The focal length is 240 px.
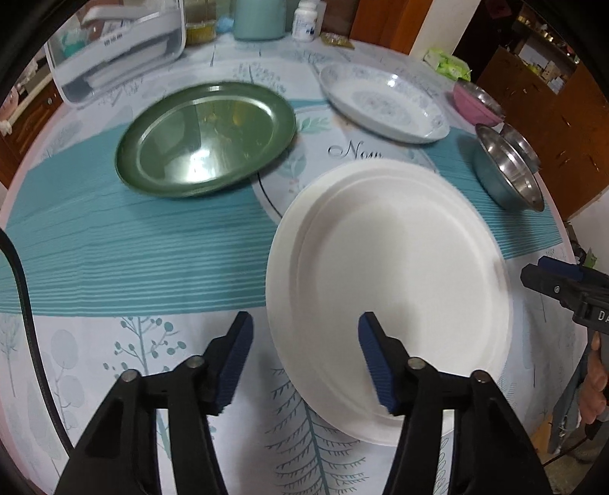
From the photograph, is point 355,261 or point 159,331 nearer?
point 159,331

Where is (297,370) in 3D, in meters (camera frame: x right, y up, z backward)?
(-0.004, -0.067, -0.115)

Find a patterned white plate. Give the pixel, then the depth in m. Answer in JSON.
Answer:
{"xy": [384, 101], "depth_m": 0.268}

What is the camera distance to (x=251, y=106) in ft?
0.70

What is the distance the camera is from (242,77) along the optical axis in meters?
0.26

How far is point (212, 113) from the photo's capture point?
0.674 feet

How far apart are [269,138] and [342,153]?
0.07 metres

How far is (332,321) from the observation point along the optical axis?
147 mm

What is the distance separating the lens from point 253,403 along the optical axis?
11.8 cm

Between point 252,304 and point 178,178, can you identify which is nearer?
point 252,304

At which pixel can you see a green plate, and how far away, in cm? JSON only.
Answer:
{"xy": [205, 137], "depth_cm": 19.4}

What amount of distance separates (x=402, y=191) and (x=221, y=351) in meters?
0.19

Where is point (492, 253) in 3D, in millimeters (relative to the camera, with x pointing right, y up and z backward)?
(184, -3, -176)

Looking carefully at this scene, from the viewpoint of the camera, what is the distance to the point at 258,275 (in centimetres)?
15.2

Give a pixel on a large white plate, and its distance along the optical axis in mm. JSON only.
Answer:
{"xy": [387, 292], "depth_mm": 161}

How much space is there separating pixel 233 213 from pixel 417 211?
0.524 ft

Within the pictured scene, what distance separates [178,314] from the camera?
133mm

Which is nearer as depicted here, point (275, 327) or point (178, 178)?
point (275, 327)

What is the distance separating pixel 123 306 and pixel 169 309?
4.0 cm

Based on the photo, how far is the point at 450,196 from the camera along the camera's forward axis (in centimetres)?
19.1

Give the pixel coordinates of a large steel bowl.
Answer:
(507,177)
